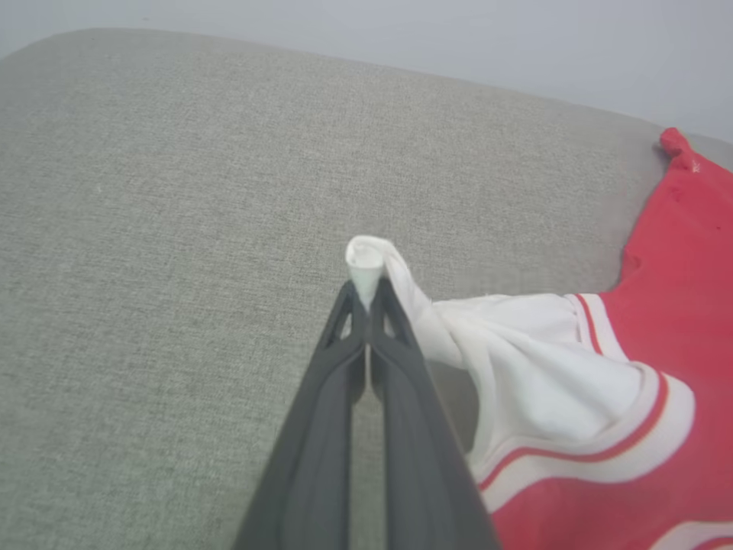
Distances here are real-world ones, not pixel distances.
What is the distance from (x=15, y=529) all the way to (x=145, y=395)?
2.29 inches

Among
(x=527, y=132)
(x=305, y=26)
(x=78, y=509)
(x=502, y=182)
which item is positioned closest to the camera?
(x=78, y=509)

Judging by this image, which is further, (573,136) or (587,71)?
(587,71)

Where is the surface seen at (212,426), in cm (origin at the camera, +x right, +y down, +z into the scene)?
(-6.1, 6.0, 14.9)

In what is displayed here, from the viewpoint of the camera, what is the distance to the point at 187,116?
26.1 cm

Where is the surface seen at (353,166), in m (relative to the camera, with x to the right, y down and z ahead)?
(-0.009, -0.072, 0.244)

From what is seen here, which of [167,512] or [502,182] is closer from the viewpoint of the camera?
[167,512]

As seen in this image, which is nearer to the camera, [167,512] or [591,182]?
[167,512]

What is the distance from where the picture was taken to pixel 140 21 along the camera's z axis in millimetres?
522

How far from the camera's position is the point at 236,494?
139 millimetres

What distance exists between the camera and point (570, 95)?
54.6 cm

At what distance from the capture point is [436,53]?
521mm

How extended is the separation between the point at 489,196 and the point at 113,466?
237 mm

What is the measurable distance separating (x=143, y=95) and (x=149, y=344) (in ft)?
0.700

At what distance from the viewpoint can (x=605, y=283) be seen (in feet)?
0.686

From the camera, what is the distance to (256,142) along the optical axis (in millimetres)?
250

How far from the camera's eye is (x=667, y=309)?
0.205 meters

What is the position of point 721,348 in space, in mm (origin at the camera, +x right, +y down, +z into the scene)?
(195, 41, 191)

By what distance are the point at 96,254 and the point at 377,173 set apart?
0.533 feet

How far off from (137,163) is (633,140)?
1.339 feet

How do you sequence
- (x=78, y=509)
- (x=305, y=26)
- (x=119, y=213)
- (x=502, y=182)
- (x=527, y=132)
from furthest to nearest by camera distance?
(x=305, y=26) > (x=527, y=132) > (x=502, y=182) > (x=119, y=213) > (x=78, y=509)

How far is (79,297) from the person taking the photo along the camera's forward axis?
172 mm

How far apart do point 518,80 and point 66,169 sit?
1.861 feet
